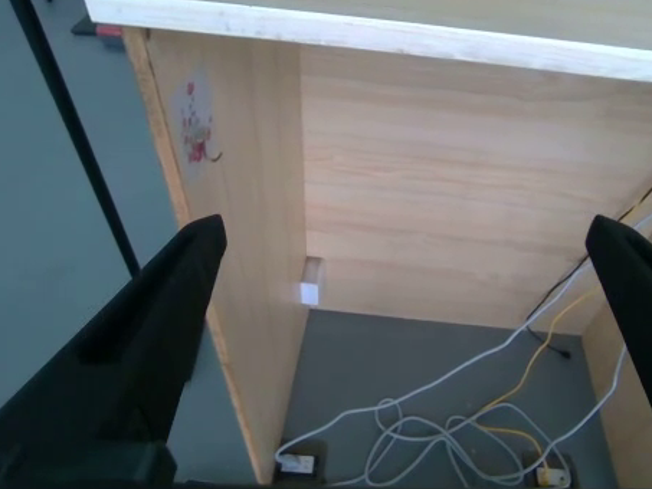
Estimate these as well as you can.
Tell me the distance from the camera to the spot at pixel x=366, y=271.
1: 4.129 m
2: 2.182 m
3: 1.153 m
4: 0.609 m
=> 3
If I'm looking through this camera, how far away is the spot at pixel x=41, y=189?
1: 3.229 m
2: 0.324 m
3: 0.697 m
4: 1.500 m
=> 4
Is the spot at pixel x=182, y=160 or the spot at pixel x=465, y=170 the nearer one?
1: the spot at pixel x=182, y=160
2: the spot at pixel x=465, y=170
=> 1
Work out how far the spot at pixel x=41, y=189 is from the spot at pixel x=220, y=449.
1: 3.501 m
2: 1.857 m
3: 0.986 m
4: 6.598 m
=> 3
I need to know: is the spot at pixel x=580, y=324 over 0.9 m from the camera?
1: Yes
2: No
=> 1
